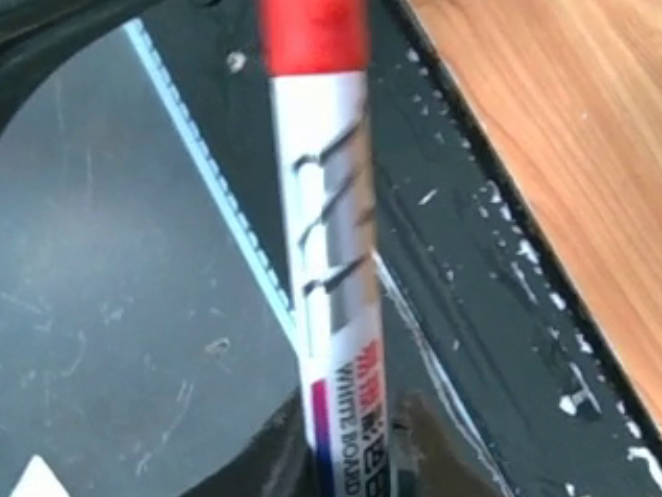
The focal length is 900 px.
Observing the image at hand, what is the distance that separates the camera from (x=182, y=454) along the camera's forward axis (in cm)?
47.7

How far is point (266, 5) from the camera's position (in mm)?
99

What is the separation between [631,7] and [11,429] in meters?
0.434

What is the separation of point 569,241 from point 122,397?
10.67 inches

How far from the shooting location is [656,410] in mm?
333

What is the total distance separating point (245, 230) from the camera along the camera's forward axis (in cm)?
44.0

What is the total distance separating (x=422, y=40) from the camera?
380 mm

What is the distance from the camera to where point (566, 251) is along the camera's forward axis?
1.146 feet

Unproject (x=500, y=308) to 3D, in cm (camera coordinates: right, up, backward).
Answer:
(7.1, -2.5, -36.8)

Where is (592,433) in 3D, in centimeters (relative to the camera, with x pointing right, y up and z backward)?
(10.4, -7.4, -34.9)

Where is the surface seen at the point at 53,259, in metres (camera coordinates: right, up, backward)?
(-0.157, -0.007, -0.526)

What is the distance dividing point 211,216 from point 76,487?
19.6 centimetres

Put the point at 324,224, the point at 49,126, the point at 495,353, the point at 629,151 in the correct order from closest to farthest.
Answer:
1. the point at 324,224
2. the point at 629,151
3. the point at 495,353
4. the point at 49,126

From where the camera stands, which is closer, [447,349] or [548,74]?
[548,74]

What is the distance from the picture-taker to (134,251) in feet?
1.594

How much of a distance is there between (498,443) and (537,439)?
1.8 centimetres

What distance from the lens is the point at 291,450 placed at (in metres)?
0.111

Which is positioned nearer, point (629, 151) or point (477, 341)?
point (629, 151)

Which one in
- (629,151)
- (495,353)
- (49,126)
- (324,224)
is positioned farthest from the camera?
(49,126)

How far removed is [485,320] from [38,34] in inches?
10.82

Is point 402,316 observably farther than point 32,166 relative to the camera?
No

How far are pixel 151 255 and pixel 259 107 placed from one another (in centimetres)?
10.6

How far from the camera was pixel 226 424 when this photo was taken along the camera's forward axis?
0.457 meters
